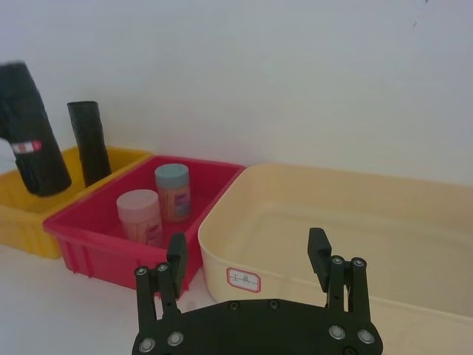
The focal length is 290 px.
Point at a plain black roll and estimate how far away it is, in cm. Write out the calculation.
Position in the image: (90, 141)
Endpoints: (77, 144), (103, 139)
Size in pixels = √((103 - 77)² + (144 - 139)²) = 26 px
Real size ≈ 4.1 cm
Distance from the camera = focal length · real size / size in pixels = 290 · 4.1 / 26 = 45.7 cm
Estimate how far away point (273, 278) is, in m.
0.24
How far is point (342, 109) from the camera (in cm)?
41.6
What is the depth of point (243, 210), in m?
0.45
